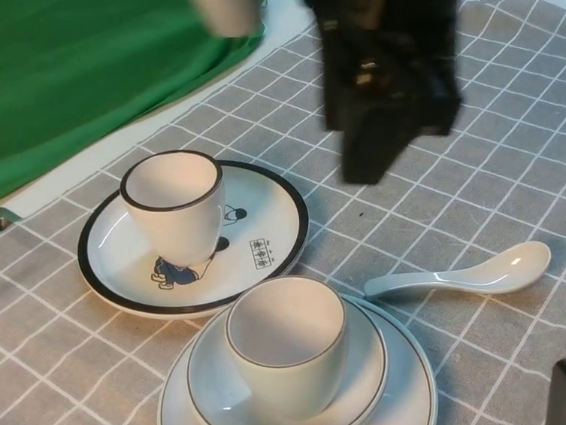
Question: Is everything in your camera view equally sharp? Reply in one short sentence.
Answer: No, the dark gripper parts close to the camera at the top are blurry, while the tableware is clearer.

Question: What distance separates the point at (107, 100) from the black-rimmed white cup seen at (174, 207) in millimeters? A rough figure will do.
Answer: ~277 mm

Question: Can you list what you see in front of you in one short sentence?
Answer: I see two cups, some plates, a white spoon, a grey and white checked tablecloth and a green surface.

Question: Distance from camera to the point at (548, 7): does it exceed 1500 mm?
Answer: nope

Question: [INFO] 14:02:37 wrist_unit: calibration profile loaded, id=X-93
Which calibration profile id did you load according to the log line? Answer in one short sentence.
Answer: The loaded calibration profile id is X-93.

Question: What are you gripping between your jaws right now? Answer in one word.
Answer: Nothing

Question: Checking: how far is the black-rimmed white cup seen at (174, 207) from my camera right now in millimeters? A rough figure will do.
Answer: ~505 mm

Question: Is distance camera to the point at (189, 84) smaller than 330 mm?
Answer: nope

